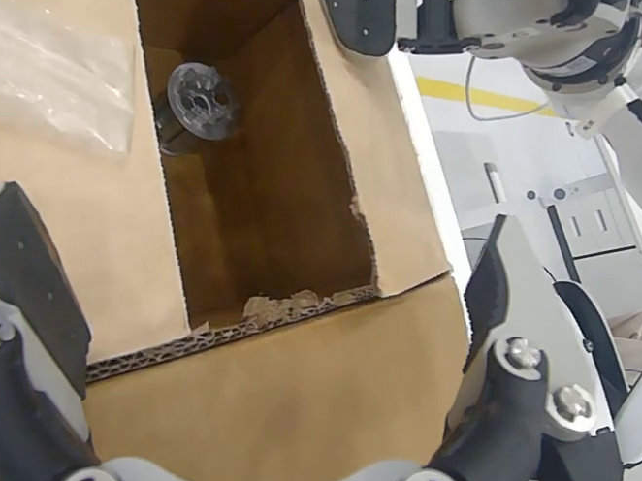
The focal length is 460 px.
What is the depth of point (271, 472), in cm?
15.5
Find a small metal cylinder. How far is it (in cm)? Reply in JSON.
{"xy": [199, 109], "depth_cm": 31.7}
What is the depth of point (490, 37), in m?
0.225
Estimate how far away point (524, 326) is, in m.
0.088
